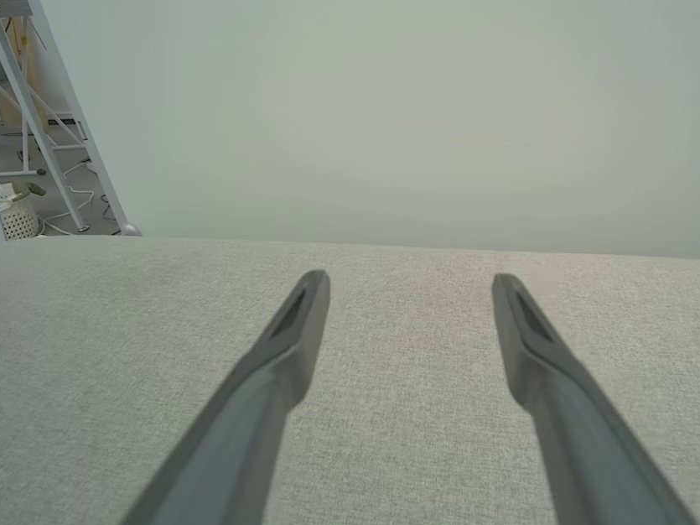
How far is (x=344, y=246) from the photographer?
0.506 metres

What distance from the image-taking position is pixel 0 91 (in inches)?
86.00

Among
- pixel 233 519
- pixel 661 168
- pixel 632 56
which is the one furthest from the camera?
pixel 661 168

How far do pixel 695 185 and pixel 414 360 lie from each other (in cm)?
52.2

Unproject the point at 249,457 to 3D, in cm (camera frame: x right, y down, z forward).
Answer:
(-1.6, 3.1, 7.0)

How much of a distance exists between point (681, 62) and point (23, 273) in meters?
0.832

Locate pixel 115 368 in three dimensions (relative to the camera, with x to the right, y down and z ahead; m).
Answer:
(-0.183, 0.083, 0.346)

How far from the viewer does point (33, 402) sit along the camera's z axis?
0.326m

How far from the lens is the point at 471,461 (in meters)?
0.243

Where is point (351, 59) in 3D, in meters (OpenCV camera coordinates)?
(0.003, -0.292, 0.582)

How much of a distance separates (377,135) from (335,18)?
0.170 metres

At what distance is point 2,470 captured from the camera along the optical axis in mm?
283

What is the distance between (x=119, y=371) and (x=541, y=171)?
22.32 inches

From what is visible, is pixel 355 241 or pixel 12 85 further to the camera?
pixel 12 85

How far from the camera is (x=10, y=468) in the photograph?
0.284 metres

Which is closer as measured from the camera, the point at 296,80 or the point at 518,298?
the point at 518,298

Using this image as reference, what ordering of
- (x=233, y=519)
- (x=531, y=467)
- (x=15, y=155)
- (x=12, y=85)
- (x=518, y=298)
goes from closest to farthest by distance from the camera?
(x=233, y=519) → (x=518, y=298) → (x=531, y=467) → (x=12, y=85) → (x=15, y=155)

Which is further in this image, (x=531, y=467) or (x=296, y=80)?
(x=296, y=80)

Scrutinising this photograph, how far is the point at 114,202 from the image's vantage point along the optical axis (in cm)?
88.3

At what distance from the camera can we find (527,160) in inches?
22.90

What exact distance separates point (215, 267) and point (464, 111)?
0.395 metres

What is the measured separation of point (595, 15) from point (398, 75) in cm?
26.1

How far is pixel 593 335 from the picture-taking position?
0.317 meters
